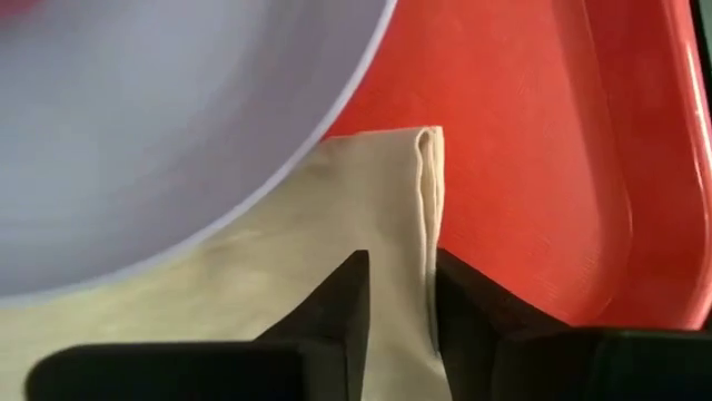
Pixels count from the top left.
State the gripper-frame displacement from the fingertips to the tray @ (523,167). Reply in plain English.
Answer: About 5.6 cm to the right, 1.7 cm up and 4.7 cm forward.
